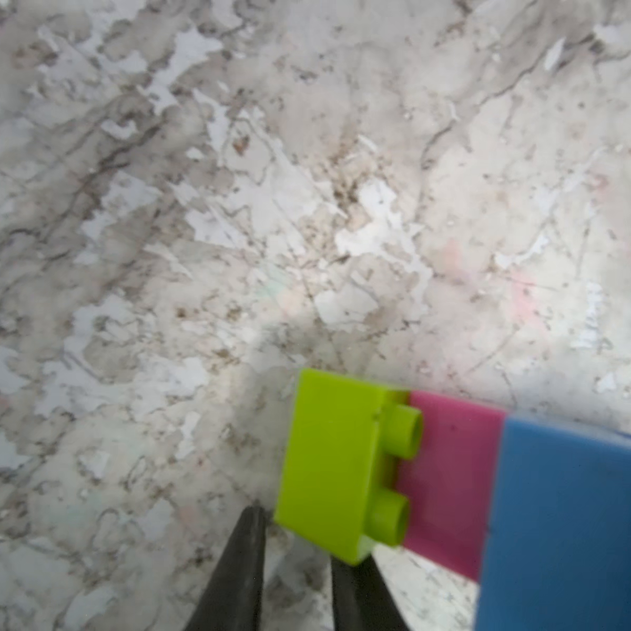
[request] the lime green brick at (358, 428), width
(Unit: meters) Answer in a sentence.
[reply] Edge to edge, the lime green brick at (358, 428) spans 0.022m.
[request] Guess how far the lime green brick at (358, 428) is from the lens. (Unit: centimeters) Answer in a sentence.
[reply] The camera is separated from the lime green brick at (358, 428) by 6.9cm.
